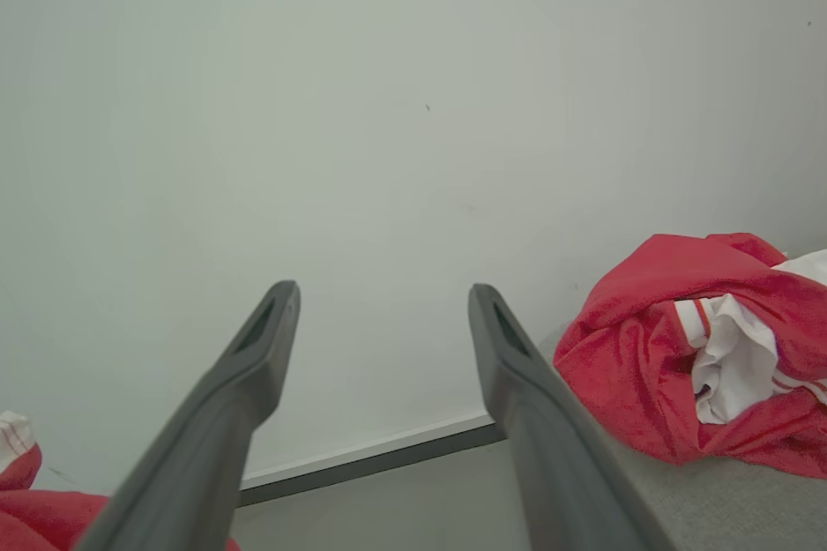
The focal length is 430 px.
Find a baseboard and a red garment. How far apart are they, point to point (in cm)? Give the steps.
Baseboard: pixel (471, 420), depth: about 76.8 cm
Red garment: pixel (623, 353), depth: about 29.0 cm
Difference across the image: about 21.3 cm
Depth difference = 76.8 - 29.0 = 47.8 cm
Distance = sqrt(difference across the image^2 + depth difference^2) = sqrt(21.3^2 + 47.8^2) = 52.3 cm
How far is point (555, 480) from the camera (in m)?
0.06
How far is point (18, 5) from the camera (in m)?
0.57
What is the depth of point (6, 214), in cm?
67.2
